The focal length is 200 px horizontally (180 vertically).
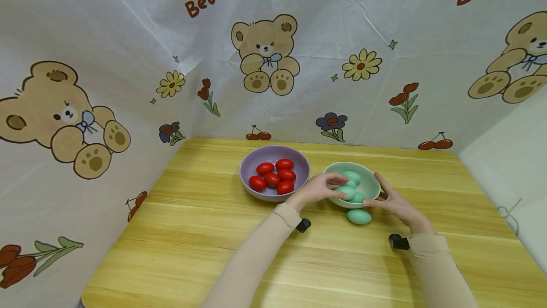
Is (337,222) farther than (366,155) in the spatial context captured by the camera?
No

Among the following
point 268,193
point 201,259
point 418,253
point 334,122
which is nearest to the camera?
point 418,253

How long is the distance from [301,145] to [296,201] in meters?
0.362

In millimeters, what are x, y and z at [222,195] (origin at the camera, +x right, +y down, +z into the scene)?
(-151, 142, 621)

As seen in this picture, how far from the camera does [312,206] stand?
1.850 ft

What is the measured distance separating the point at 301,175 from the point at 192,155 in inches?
16.40

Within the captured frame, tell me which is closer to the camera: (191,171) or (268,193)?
(268,193)

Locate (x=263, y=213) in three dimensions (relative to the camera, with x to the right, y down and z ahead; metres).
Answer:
(-0.021, 0.189, 0.578)

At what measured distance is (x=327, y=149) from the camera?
2.451 feet

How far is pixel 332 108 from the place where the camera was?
2.032 feet

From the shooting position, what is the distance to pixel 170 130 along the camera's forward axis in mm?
690

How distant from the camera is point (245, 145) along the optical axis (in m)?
0.779

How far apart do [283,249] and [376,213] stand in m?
0.273

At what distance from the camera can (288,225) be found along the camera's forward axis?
414 mm

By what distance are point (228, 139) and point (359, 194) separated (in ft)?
1.696

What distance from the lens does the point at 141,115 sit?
0.519 meters

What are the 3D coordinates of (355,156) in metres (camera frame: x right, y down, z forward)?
(0.300, 0.010, 0.709)

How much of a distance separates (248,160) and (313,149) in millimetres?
281

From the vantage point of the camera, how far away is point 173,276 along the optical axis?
18.06 inches

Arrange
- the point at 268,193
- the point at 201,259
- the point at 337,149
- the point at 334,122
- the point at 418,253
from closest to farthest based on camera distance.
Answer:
the point at 418,253 → the point at 201,259 → the point at 268,193 → the point at 334,122 → the point at 337,149

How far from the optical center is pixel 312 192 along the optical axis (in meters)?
0.458

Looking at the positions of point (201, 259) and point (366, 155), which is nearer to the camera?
point (201, 259)

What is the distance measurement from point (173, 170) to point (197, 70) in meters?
0.373
